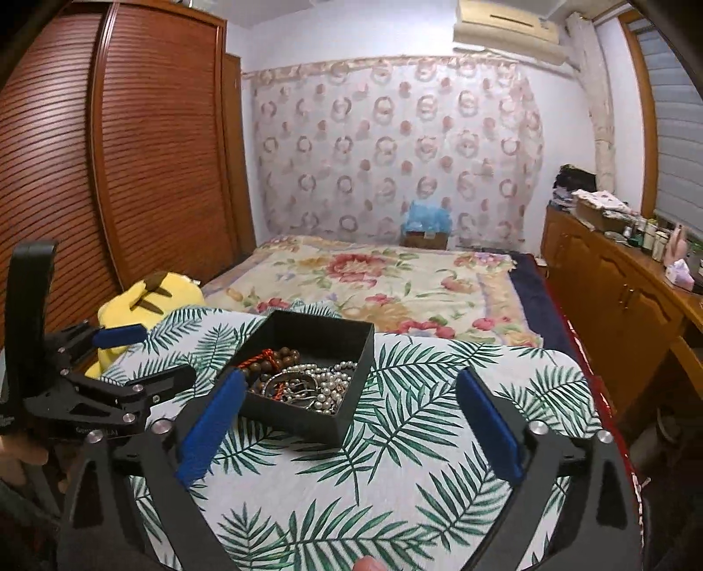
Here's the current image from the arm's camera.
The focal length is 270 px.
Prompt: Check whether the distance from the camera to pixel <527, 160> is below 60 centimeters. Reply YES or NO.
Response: NO

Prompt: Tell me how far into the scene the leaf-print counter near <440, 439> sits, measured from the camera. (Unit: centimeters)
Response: The camera is 22.0 centimeters from the leaf-print counter near <440, 439>.

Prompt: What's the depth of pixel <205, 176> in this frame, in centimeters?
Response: The depth is 105.0 centimeters.

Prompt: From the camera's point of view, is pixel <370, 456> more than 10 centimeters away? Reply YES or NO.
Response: YES

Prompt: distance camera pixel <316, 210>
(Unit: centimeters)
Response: Depth: 216.1 centimeters.

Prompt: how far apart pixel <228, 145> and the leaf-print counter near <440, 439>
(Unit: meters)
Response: roughly 1.467 meters

